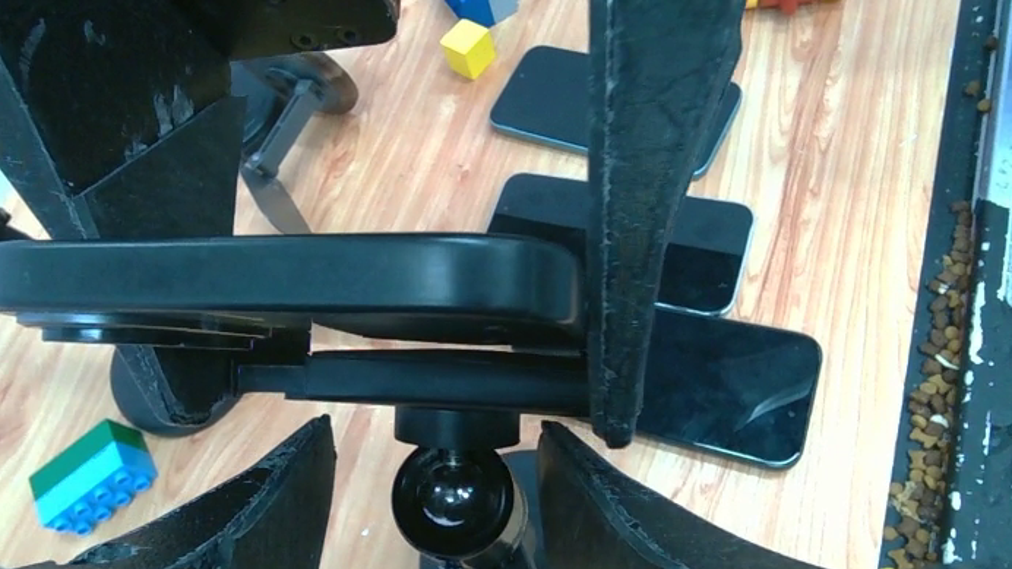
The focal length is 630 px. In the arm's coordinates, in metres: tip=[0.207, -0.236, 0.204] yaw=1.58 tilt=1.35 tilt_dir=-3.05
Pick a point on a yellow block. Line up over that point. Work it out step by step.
Yellow block: at (467, 43)
Where the gripper would land: (435, 431)
Gap right in the picture ≈ -0.037 m, ignoring height (the point only appears right of the landing spot because of the viewpoint)
Gap up in the picture ≈ 0.332 m
Picture right, in the arm's axes = (cos(yaw), sin(yaw)) = (cos(1.58), sin(1.58)) = (-0.009, 1.000)
Picture up, in the arm's axes = (-sin(yaw), cos(yaw)) = (-1.000, -0.009)
Move = gap right × picture right + gap up × picture up = -0.037 × (-0.009, 1.000) + 0.332 × (-1.000, -0.009) = (-0.332, -0.040) m
New position = tip + move = (0.207, -0.236) + (-0.332, -0.040) = (-0.125, -0.276) m
Distance to move = √((-0.332)² + (-0.040)²) = 0.334 m
Already lined up (within 0.02 m)? 0.334 ≥ 0.02, so no
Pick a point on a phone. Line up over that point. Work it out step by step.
Phone: at (540, 113)
Where the gripper would land: (435, 431)
Gap right in the picture ≈ 0.006 m
Gap up in the picture ≈ 0.272 m
Picture right, in the arm's axes = (cos(yaw), sin(yaw)) = (cos(1.58), sin(1.58)) = (-0.009, 1.000)
Picture up, in the arm's axes = (-sin(yaw), cos(yaw)) = (-1.000, -0.009)
Move = gap right × picture right + gap up × picture up = 0.006 × (-0.009, 1.000) + 0.272 × (-1.000, -0.009) = (-0.272, 0.004) m
New position = tip + move = (0.207, -0.236) + (-0.272, 0.004) = (-0.065, -0.232) m
Distance to move = √((-0.272)² + 0.004²) = 0.272 m
Already lined up (within 0.02 m)? 0.272 ≥ 0.02, so no
